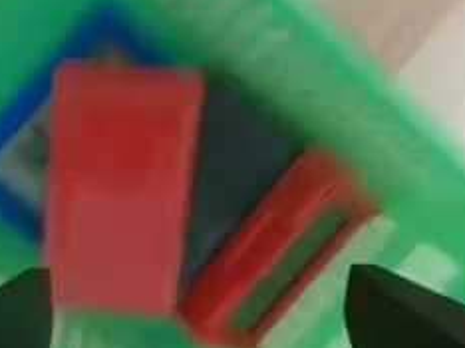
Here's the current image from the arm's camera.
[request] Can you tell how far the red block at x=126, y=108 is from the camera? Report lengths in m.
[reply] Relative to the camera, the red block at x=126, y=108 sits at a depth of 0.159 m.
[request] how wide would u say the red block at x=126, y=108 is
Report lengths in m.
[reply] The estimated width of the red block at x=126, y=108 is 0.036 m.
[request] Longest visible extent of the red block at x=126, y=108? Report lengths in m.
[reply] Based on the photo, the length of the red block at x=126, y=108 is estimated at 0.064 m.
